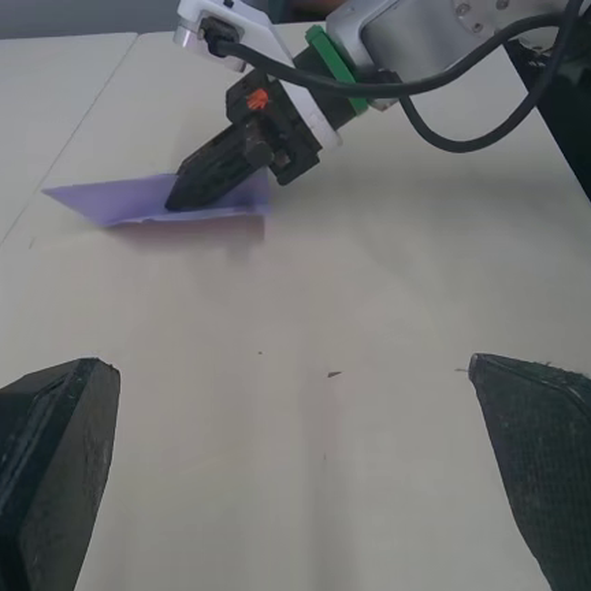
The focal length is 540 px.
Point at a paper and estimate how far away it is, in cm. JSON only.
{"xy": [123, 201], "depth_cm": 35.4}
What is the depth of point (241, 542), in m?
0.220
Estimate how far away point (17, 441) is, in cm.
6.5
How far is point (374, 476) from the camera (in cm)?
23.3
